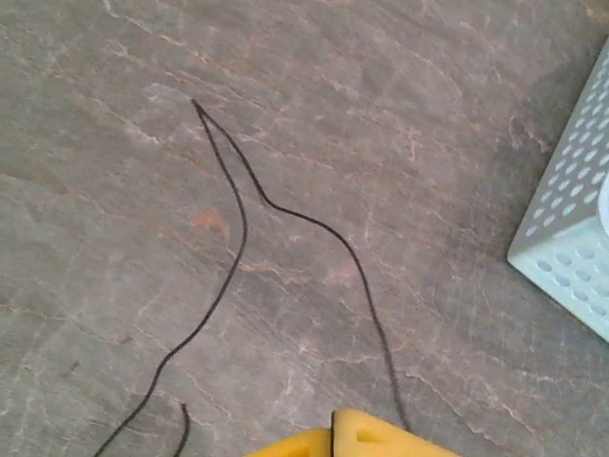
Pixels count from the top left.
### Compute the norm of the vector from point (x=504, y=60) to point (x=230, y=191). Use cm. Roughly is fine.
24

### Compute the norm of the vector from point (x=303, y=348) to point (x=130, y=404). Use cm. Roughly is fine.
9

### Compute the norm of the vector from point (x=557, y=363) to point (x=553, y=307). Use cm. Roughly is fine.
4

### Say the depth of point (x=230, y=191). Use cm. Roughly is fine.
27

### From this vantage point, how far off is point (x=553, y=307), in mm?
308

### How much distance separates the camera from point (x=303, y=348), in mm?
252

